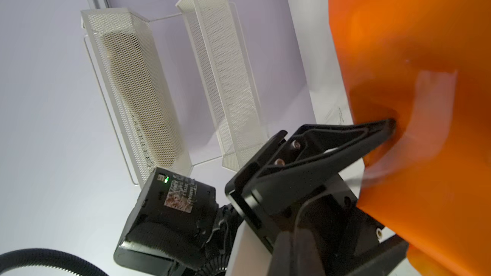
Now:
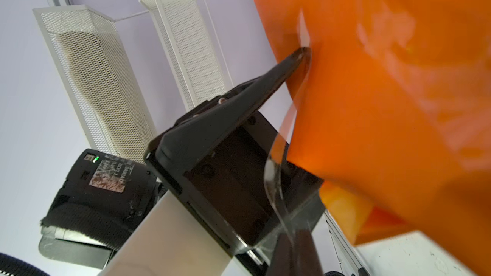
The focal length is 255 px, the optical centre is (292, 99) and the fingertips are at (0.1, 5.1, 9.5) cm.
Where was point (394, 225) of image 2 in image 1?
out of view
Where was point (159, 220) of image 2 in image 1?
[245, 255]
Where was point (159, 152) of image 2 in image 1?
[247, 192]
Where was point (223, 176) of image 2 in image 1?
[298, 217]
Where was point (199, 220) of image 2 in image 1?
[271, 252]
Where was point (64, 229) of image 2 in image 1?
[142, 244]
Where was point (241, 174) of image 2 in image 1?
[313, 215]
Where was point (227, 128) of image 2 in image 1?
[315, 183]
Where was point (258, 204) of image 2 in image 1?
[325, 241]
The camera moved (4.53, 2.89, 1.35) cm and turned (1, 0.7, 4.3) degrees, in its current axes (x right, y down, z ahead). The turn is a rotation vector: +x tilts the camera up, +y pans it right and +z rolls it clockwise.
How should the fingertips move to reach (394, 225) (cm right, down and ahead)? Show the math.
Match in image 1: out of view, so can't triangulate
Estimated depth ≈ 6.5 cm
Right of the camera ≈ 2.6 cm
Down from the camera ≈ 3.0 cm
From the fingertips = (right, down, depth) − fingertips = (2.6, 3.0, 6.5) − (0.1, 5.1, 9.5) = (2.5, -2.1, -3.0) cm
Would the fingertips close on that exact spot? no
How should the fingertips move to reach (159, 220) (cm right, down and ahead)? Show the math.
Match in image 1: (245, 255)
Lens distortion: small
Without the rotation = (245, 255) rotated by (-1, -0.7, -4.3) degrees = (253, 265)
Shift in x = 253 − 159 = 94 px
Pixels from centre = 253 − 292 = -39 px
Depth = (focal length × move right − pixels from centre × move ahead) / shift = (255 × 4.53 − (-39) × 1.35) / 94 = (1155.15 − (-52.65)) / 94 = 1207.8 / 94 = 12.8 cm
Right of the camera ≈ -6.6 cm
Down from the camera ≈ 5.7 cm
From the fingertips = (right, down, depth) − fingertips = (-6.6, 5.7, 12.8) − (0.1, 5.1, 9.5) = (-6.7, 0.6, 3.3) cm
Would the fingertips close on that exact spot? no
